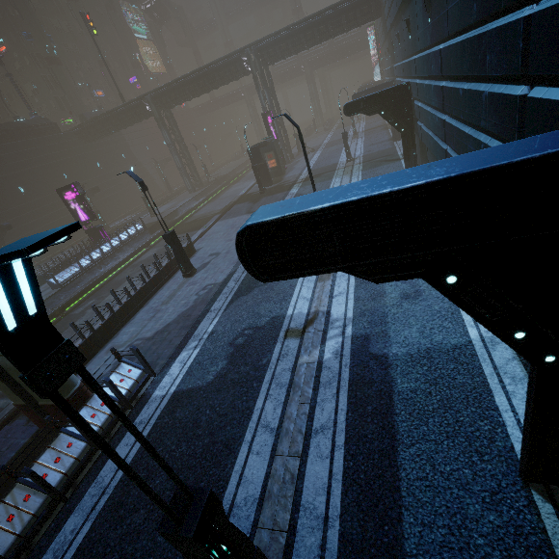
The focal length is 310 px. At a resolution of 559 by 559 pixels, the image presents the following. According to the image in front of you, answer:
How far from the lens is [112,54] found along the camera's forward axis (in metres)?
63.9

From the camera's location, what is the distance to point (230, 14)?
69889 mm

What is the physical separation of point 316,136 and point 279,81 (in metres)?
19.3

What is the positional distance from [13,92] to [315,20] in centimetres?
5006

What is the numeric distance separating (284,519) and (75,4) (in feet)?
241

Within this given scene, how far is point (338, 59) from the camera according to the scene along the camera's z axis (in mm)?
59708

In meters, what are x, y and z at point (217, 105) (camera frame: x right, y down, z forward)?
(-13.63, -38.15, 68.47)

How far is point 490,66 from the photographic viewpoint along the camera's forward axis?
5.59 m

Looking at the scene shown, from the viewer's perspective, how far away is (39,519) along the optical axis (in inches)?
254

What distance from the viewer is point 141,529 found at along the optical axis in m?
5.79

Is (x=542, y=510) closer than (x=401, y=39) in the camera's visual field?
Yes

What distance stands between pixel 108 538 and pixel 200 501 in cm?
430

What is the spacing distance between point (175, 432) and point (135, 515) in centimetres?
179

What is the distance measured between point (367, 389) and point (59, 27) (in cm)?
7793

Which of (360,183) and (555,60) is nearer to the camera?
(360,183)

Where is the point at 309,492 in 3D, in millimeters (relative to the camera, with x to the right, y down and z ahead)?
(545, 3819, 5439)

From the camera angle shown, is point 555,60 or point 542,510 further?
point 542,510

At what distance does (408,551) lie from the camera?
436 centimetres

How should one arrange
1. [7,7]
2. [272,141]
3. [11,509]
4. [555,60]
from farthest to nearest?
1. [7,7]
2. [272,141]
3. [11,509]
4. [555,60]

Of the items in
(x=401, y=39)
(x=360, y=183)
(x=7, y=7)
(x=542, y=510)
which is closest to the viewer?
(x=360, y=183)

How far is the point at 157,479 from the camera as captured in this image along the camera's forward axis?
660cm

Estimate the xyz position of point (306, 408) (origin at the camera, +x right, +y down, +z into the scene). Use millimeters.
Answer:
(627, 2929, 6953)

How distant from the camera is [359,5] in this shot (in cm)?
2835
